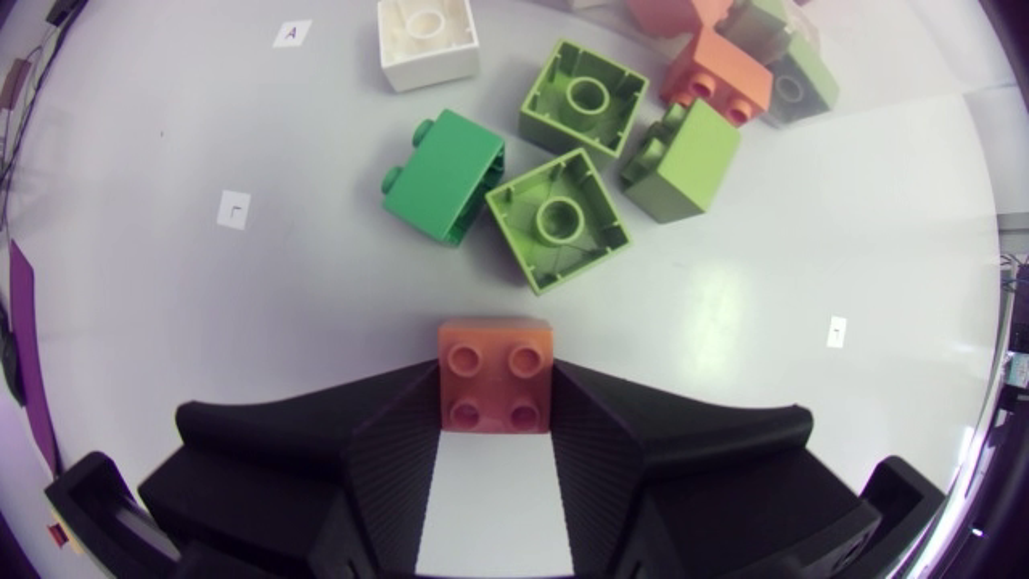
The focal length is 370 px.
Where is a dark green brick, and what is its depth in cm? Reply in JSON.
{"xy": [442, 177], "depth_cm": 9.0}
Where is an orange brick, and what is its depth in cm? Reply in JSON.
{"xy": [494, 375], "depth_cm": 9.3}
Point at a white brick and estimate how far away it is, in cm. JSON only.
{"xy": [428, 37], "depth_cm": 10.0}
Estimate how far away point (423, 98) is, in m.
0.121
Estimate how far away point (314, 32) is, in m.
0.122
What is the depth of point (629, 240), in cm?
9.8
